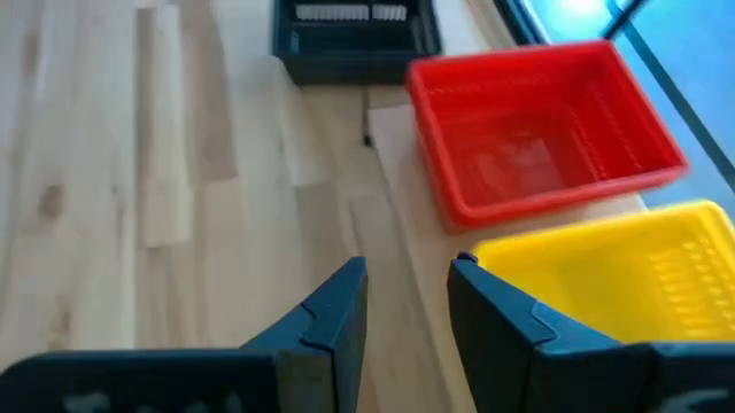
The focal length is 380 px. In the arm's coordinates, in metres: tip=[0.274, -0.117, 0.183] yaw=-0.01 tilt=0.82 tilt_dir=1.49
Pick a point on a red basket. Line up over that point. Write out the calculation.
Red basket: at (540, 126)
Spot straight below the gripper: (367, 346)
Gap right in the picture ~ 0.144 m
Gap up in the picture ~ 0.174 m
Picture right, in the arm's axes = (cos(yaw), sin(yaw)) = (cos(-0.01), sin(-0.01)) = (1.000, -0.010)
Picture up, in the arm's axes = (-sin(yaw), cos(yaw)) = (0.010, 1.000)
Move = gap right * picture right + gap up * picture up = 0.144 * (1.000, -0.010) + 0.174 * (0.010, 1.000) = (0.146, 0.173) m
Goal = tip + move = (0.274, -0.117) + (0.146, 0.173) = (0.420, 0.056) m
Length of the move = sqrt(0.146**2 + 0.173**2) = 0.226 m
Lined up before the move (within 0.02 m)? 0.226 >= 0.02, so no
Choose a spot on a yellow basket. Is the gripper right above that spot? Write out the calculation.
Yellow basket: at (621, 275)
Spot straight below the gripper: (367, 346)
Gap right in the picture ~ 0.180 m
Gap up in the picture ~ 0.043 m
Picture right, in the arm's axes = (cos(yaw), sin(yaw)) = (cos(-0.01), sin(-0.01)) = (1.000, -0.010)
Picture up, in the arm's axes = (-sin(yaw), cos(yaw)) = (0.010, 1.000)
Move = gap right * picture right + gap up * picture up = 0.180 * (1.000, -0.010) + 0.043 * (0.010, 1.000) = (0.180, 0.041) m
Goal = tip + move = (0.274, -0.117) + (0.180, 0.041) = (0.454, -0.076) m
Length of the move = sqrt(0.180**2 + 0.041**2) = 0.185 m
Lined up (within 0.02 m)? 0.185 >= 0.02, so no
